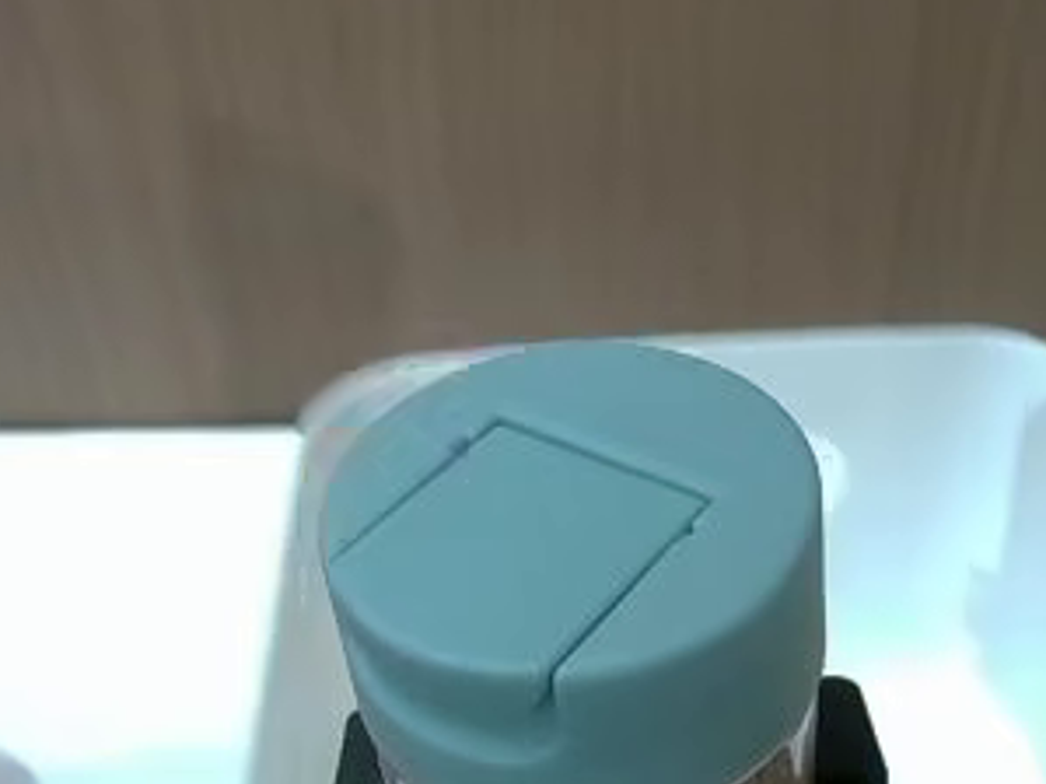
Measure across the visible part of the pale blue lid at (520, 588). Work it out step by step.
Physical size ≈ 4.1 cm
Endpoints: (335, 594), (821, 580)
Size in pixels = √((821 − 335)² + (594 − 580)²) = 486 px
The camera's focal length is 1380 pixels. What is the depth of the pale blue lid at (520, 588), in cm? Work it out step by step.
Depth = focal length × physical size ÷ size in pixels = 1380 × 4.1 ÷ 486 = 11.6 cm
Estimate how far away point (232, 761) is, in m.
0.391
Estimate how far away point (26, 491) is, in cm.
48.6
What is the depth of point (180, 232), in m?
0.458
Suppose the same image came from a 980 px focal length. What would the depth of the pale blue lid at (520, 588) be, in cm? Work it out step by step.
Depth = focal length × physical size ÷ size in pixels = 980 × 4.1 ÷ 486 = 8.3 cm
